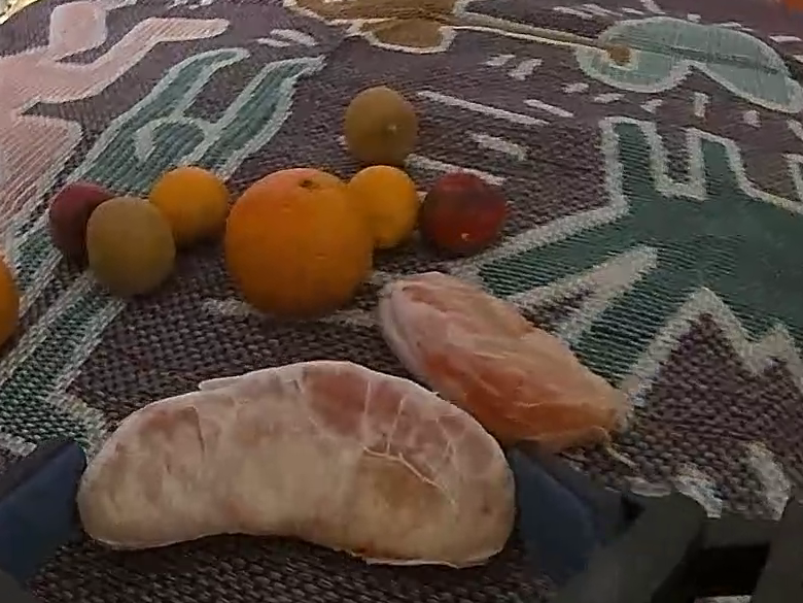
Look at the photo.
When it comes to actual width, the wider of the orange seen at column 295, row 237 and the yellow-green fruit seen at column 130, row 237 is the orange.
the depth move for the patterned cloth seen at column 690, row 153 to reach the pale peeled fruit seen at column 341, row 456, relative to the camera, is closer
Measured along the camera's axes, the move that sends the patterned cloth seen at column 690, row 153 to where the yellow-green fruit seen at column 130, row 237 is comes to 193mm to the left, 34mm down and 46mm back.
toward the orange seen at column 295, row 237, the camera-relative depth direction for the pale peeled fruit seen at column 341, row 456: farther
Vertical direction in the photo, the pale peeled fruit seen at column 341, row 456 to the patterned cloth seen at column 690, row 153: up.
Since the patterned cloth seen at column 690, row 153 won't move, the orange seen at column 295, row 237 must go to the right in the image to meet it.
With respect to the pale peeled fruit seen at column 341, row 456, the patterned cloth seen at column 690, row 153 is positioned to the right in the frame.
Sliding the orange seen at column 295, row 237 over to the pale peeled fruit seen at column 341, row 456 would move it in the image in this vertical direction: down.
